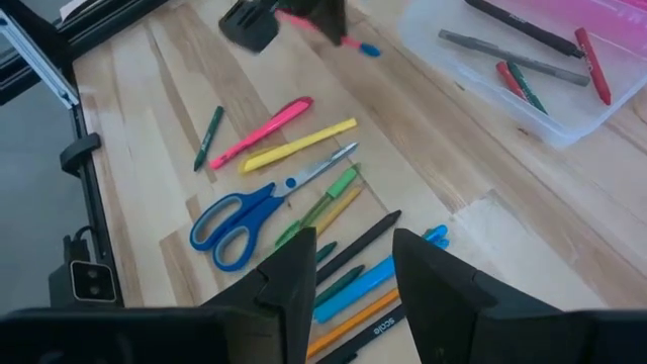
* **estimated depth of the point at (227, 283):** 12.4 inches.
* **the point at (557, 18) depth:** 13.2 inches.
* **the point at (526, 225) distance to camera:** 10.7 inches.
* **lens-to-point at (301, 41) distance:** 16.8 inches.
